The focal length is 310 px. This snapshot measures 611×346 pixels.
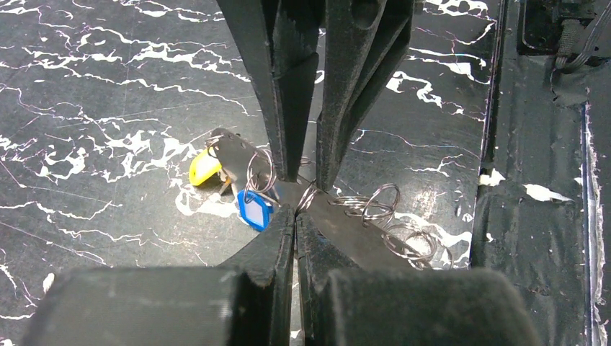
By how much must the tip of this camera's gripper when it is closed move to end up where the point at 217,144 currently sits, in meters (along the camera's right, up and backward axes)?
(-0.049, 0.037, -0.046)

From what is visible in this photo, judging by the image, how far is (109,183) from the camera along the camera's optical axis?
0.25 metres

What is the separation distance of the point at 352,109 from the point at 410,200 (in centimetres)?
11.8

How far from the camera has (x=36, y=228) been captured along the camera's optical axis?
0.795ft

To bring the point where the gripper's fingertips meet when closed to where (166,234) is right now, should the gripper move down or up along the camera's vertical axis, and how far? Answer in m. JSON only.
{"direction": "down", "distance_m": 0.026}

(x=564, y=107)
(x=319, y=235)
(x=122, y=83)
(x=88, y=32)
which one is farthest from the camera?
(x=88, y=32)

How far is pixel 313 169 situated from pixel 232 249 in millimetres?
85

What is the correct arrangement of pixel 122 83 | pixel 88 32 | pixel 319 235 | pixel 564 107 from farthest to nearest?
pixel 88 32 → pixel 122 83 → pixel 564 107 → pixel 319 235

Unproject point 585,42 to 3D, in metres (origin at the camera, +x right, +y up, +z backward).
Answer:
(0.237, 0.111, -0.256)

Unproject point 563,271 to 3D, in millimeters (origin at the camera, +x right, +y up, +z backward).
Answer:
(172, -62, -201)

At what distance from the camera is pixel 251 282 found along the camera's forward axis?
0.04m

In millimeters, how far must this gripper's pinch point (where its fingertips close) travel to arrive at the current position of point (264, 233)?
45

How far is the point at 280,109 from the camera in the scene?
0.403 ft

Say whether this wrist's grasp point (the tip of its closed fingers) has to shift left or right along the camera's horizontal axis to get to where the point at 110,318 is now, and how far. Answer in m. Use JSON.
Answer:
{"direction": "left", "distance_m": 0.016}

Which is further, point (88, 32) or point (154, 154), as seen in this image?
point (88, 32)

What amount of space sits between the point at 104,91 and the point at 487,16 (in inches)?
14.57

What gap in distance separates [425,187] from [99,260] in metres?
0.25

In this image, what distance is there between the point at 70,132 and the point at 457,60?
35.2 centimetres

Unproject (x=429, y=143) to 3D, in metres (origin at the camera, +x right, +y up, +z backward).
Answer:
(0.101, 0.026, -0.244)

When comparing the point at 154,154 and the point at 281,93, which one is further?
the point at 154,154

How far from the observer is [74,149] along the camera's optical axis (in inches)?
10.60

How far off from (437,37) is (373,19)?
0.24 m

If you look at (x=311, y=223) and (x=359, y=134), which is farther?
(x=359, y=134)

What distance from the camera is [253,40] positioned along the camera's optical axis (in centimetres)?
10.7

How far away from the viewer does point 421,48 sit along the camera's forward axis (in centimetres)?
28.1

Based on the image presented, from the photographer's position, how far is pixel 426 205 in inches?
8.81

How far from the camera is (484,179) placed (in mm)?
230
